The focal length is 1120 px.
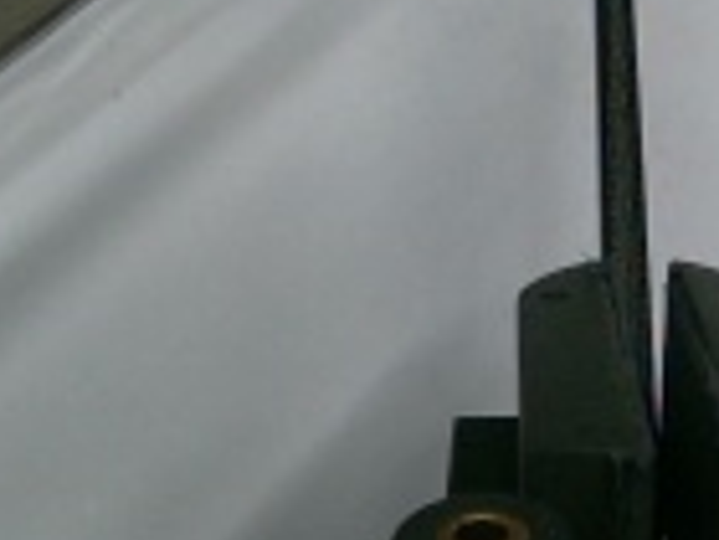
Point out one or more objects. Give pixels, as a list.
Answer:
- black chopstick [613,2]

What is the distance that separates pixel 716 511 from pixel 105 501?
0.267 ft

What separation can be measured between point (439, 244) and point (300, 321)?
22mm

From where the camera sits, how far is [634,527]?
0.078 metres

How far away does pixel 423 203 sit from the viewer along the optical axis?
0.513 feet

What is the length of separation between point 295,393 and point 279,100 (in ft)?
0.152

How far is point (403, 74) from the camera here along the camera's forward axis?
168 millimetres

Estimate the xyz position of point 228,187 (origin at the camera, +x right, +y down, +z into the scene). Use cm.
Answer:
(-1.7, -1.1, 15.8)

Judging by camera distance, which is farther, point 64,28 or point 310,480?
point 64,28

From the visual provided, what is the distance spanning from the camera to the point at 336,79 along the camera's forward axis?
16.8 centimetres

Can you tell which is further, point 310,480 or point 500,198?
point 500,198

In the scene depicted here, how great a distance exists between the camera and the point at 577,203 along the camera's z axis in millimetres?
156

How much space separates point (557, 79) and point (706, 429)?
96mm

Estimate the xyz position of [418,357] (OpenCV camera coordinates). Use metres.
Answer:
(0.008, 0.011, 0.145)

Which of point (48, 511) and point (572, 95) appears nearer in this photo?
point (48, 511)

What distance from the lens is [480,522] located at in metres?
0.073

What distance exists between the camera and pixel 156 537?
0.438ft

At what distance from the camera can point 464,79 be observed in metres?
0.168
